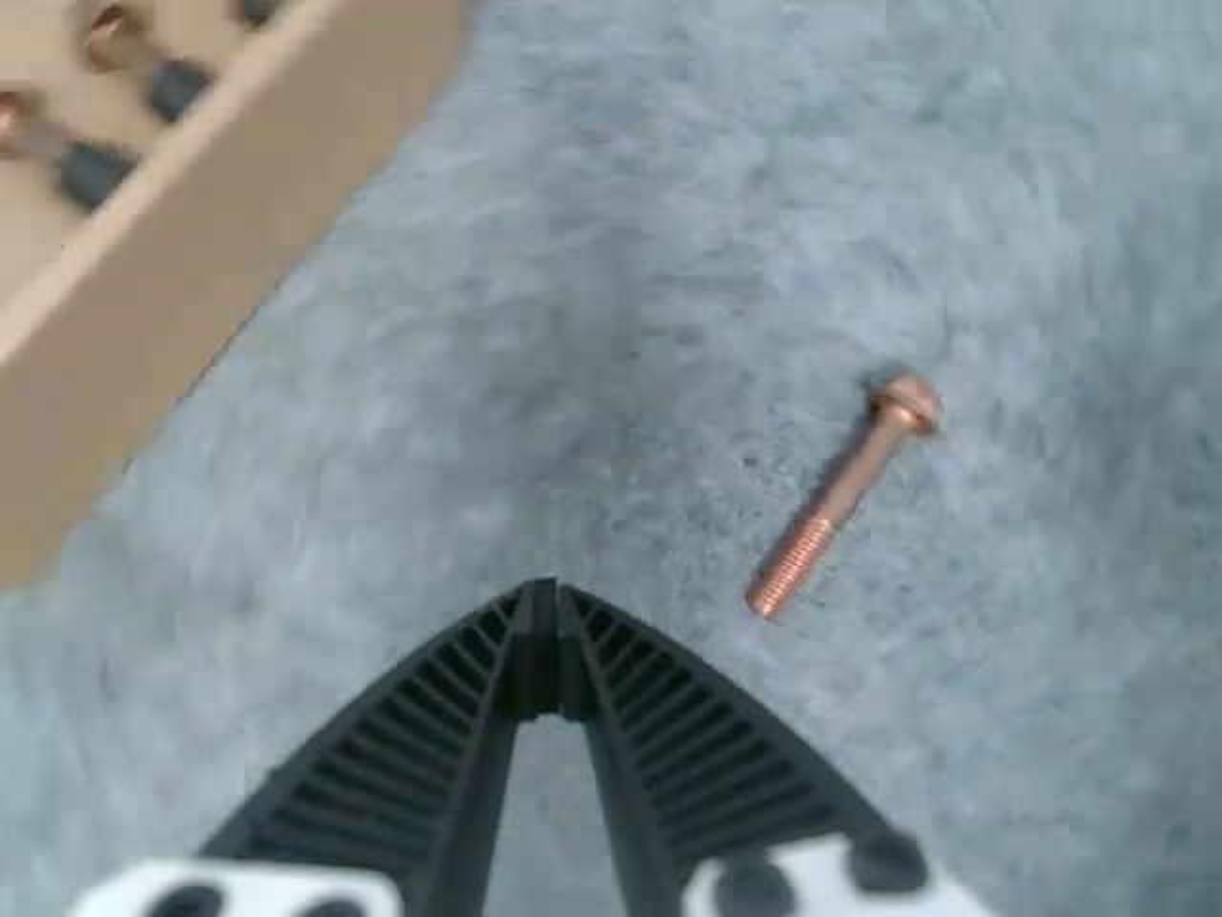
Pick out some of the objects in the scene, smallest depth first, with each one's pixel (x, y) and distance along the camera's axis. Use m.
- cardboard box: [109, 316]; 0.180 m
- copper bolt: [21, 119]; 0.228 m
- copper bolt: [905, 405]; 0.229 m
- copper bolt: [115, 37]; 0.232 m

